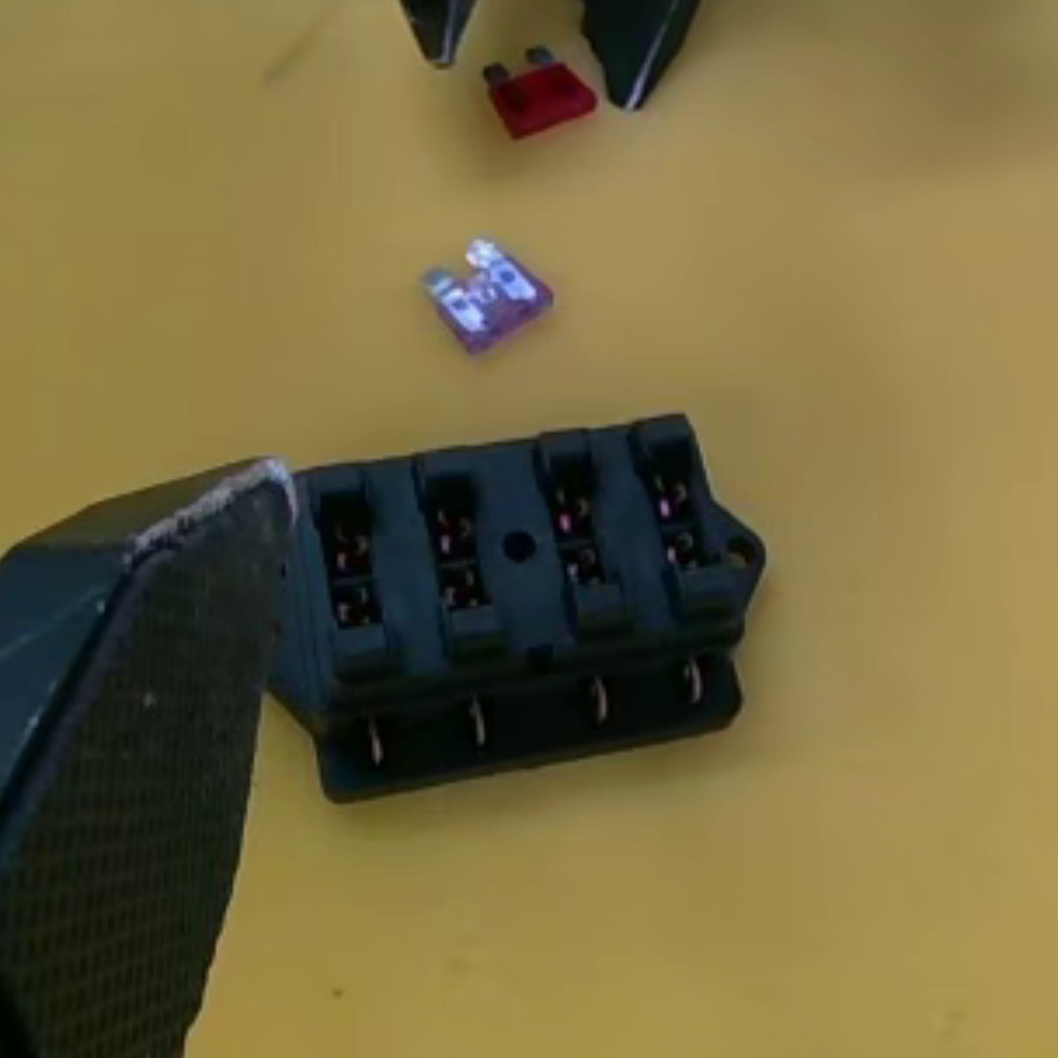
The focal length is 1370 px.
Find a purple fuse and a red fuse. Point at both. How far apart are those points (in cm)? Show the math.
Purple fuse: at (499, 294), depth ≈ 24.4 cm
Red fuse: at (537, 99), depth ≈ 26.8 cm
Gap across the image ≈ 4.0 cm
Depth gap = 26.8 − 24.4 = 2.4 cm
Distance = √(gap across the image² + depth gap²) = √(4.0² + 2.4²) = 4.7 cm
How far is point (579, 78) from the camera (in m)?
0.27
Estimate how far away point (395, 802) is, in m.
0.20
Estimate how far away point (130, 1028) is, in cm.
7.1
